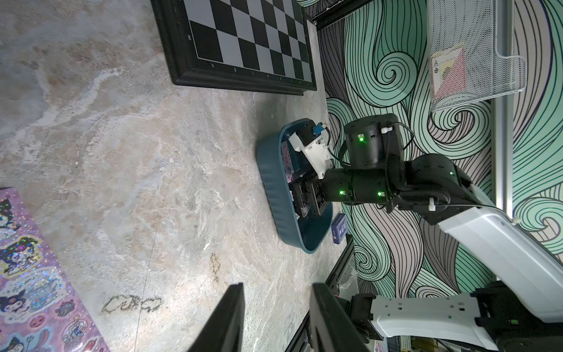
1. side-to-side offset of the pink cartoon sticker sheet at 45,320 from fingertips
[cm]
19.5cm left
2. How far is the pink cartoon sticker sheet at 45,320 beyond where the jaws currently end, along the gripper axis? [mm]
35mm
